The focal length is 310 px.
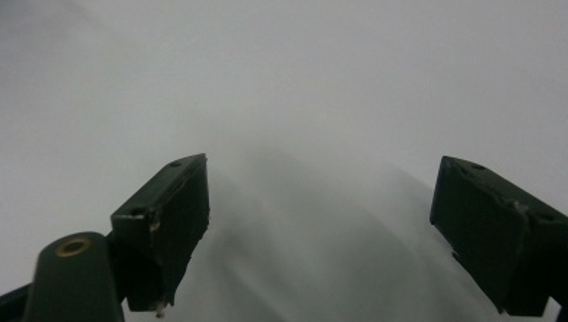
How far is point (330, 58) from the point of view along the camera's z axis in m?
0.189

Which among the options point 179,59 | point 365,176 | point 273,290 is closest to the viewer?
point 273,290

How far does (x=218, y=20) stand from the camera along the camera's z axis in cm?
20.2

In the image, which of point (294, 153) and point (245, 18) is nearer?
point (294, 153)

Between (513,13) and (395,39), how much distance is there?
0.104 metres

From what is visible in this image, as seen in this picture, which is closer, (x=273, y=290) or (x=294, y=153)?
(x=273, y=290)

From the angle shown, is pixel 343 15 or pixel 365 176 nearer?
pixel 365 176

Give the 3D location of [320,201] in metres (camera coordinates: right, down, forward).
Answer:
(0.016, 0.018, 0.139)

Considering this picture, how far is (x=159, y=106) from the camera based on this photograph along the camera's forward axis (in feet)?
0.535

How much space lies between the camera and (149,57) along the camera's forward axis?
0.181m

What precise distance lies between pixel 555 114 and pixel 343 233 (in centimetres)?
14.6

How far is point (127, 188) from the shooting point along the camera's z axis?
0.455 feet

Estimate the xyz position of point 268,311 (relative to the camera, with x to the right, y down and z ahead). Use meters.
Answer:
(-0.005, 0.055, 0.115)

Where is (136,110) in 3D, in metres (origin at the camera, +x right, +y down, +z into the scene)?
(-0.075, -0.026, 0.161)

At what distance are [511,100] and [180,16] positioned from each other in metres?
0.207

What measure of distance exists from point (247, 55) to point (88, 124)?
0.092 metres

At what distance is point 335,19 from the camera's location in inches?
8.29

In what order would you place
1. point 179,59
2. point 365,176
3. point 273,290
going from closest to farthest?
point 273,290
point 365,176
point 179,59

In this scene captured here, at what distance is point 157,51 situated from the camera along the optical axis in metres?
0.184

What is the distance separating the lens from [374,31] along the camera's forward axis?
0.206m

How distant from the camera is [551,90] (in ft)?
0.600

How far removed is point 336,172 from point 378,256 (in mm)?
41
